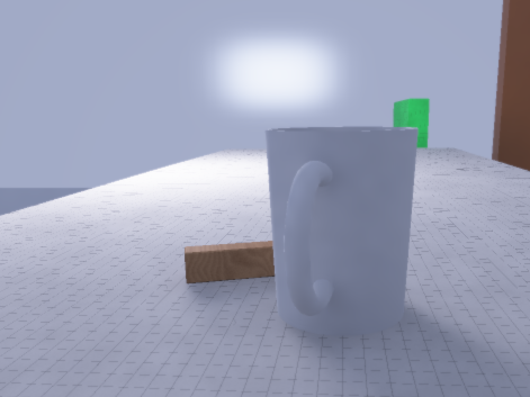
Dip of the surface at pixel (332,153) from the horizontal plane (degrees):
88
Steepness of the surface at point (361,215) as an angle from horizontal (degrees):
88
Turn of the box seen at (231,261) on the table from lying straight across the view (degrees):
8
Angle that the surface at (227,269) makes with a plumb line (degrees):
0
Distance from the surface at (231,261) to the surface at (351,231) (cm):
11
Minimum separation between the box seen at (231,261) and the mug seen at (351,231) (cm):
3
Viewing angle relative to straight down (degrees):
80
